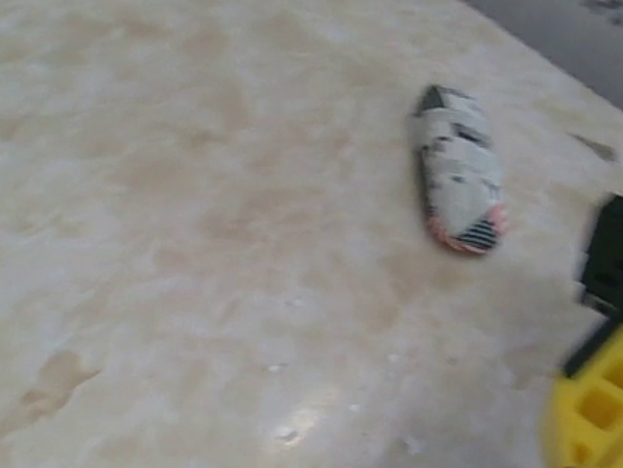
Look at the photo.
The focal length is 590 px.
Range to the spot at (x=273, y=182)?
451 millimeters

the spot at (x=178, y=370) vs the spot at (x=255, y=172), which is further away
the spot at (x=255, y=172)

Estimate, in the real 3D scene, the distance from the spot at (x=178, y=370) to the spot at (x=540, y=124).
432 millimeters

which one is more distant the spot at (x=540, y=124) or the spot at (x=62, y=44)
the spot at (x=540, y=124)

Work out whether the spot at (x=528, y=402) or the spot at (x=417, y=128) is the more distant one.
the spot at (x=417, y=128)

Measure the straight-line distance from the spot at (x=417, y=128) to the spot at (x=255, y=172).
150 millimeters

